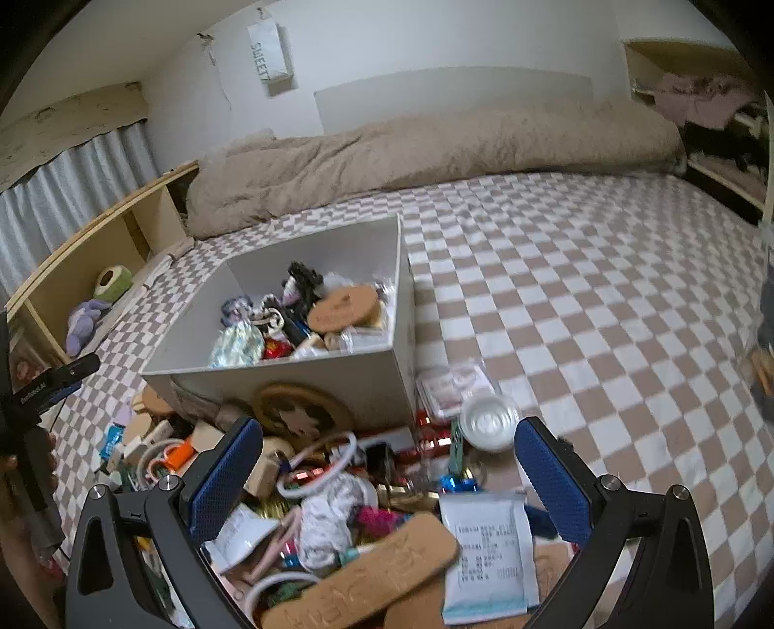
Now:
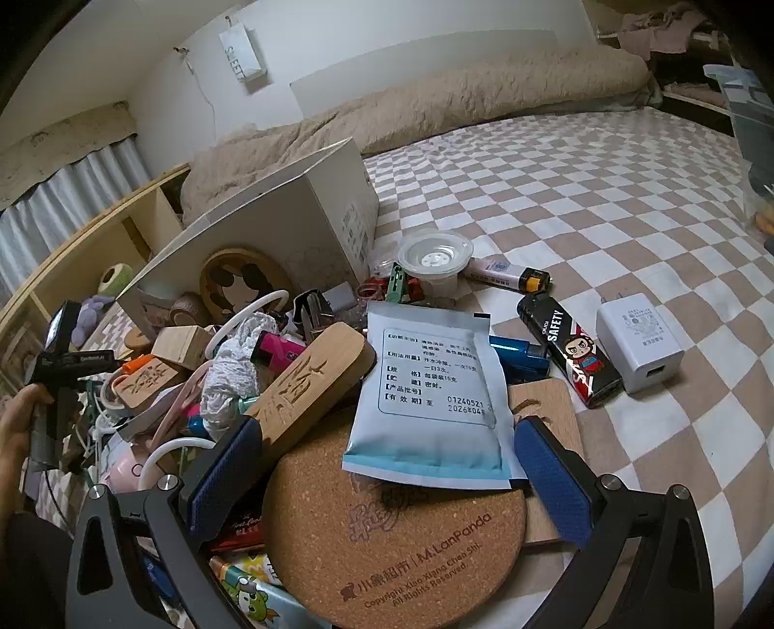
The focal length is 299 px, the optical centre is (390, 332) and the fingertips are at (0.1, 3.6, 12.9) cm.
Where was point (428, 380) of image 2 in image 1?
[486, 561]
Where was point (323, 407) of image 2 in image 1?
[424, 578]
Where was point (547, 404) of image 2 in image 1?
[553, 559]
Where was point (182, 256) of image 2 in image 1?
[235, 374]
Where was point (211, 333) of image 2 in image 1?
[277, 464]
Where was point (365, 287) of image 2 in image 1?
[423, 433]
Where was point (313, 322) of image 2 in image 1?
[387, 479]
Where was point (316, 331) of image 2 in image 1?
[393, 492]
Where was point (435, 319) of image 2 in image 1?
[488, 500]
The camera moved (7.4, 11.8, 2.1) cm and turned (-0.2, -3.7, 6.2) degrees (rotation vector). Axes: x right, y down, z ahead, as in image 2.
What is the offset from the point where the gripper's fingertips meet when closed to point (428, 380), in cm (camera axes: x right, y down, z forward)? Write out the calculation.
Match in image 1: (486, 561)
Lens distortion: too large to triangulate
Estimated depth ≈ 11.8 cm
Right of the camera = (x - centre x) * depth / focal length = (428 - 390) * 11.8 / 299 = 1.5 cm
Down from the camera = (y - centre y) * depth / focal length = (380 - 332) * 11.8 / 299 = 1.9 cm
From the fingertips = (right, down, depth) - fingertips = (1.5, 1.9, 11.8) - (0.1, 3.6, 12.9) = (1.4, -1.7, -1.1) cm
Between the fingers? no
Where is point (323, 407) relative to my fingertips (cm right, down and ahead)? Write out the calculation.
Match in image 1: (424, 578)
Lens distortion: too large to triangulate
Estimated depth ≈ 11.5 cm
Right of the camera ≈ -2.7 cm
Down from the camera ≈ 3.0 cm
From the fingertips = (right, down, depth) - fingertips = (-2.7, 3.0, 11.5) - (0.1, 3.6, 12.9) = (-2.8, -0.6, -1.4) cm
Between the fingers? maybe
